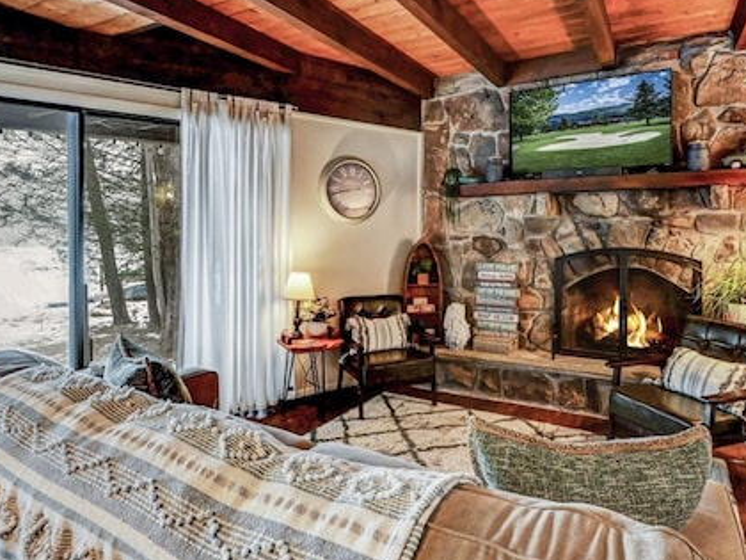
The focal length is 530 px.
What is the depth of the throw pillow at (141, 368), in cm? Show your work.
Edges: (107, 353), (190, 401)
Actual size ≈ 35.7 cm
Size in pixels = sqrt((190 - 107)^2 + (401 - 353)^2) = 96 px
Depth = focal length * actual size / size in pixels = 530 * 35.7 / 96 = 197.1 cm
